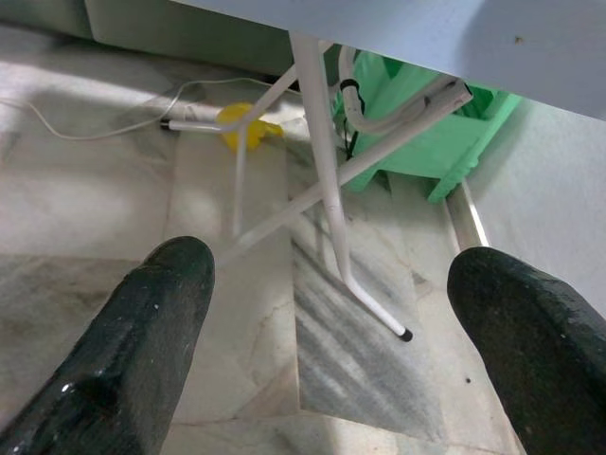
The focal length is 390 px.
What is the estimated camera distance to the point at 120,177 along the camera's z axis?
2.844 feet

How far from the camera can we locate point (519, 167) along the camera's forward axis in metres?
0.931

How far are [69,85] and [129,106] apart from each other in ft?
0.486

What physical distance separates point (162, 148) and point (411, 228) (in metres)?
0.684

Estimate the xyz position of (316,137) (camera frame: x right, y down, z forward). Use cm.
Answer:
(1.3, -10.3, 45.5)

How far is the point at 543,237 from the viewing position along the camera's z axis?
0.848m

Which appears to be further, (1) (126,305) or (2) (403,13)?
(2) (403,13)

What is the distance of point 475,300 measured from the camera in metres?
0.090

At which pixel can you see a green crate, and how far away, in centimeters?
[445, 141], 94.4 centimeters

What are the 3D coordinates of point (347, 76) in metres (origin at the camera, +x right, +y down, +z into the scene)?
(0.071, -0.259, 0.666)

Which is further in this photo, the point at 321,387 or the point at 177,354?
the point at 321,387

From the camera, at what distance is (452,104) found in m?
0.449

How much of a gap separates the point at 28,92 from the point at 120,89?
0.201 metres

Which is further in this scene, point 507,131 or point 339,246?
point 507,131

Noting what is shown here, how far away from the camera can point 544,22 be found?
0.452 feet

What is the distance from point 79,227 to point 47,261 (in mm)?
90

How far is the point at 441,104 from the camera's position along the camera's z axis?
45.2 centimetres

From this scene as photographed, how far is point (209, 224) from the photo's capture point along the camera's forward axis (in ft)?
2.858
